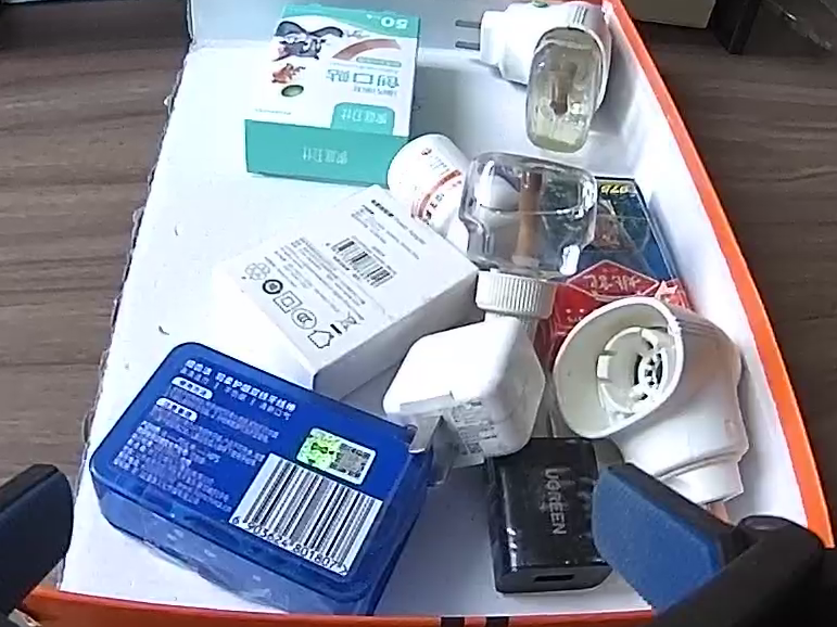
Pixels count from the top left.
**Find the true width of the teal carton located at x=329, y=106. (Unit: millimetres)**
About 69 millimetres across.

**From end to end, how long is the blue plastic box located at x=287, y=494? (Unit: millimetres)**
It comes to about 90 millimetres.

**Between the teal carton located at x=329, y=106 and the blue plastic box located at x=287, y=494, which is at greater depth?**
The teal carton sits farther back.

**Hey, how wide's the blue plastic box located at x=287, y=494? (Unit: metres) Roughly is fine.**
Around 0.06 metres across.

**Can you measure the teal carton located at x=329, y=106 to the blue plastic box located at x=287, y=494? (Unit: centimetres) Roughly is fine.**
Around 18 centimetres, point to point.

